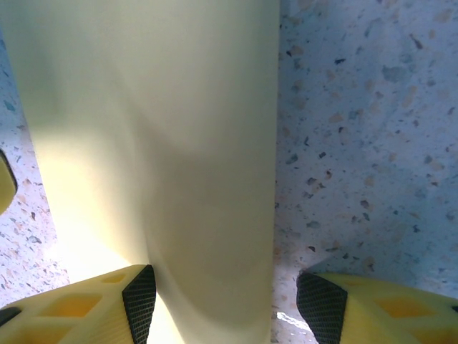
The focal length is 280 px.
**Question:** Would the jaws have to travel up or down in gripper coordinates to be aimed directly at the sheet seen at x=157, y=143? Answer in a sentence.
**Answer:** Go up.

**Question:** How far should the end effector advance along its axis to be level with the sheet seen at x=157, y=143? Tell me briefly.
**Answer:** 1.0 cm.

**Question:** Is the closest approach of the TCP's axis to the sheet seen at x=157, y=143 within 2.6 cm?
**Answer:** no

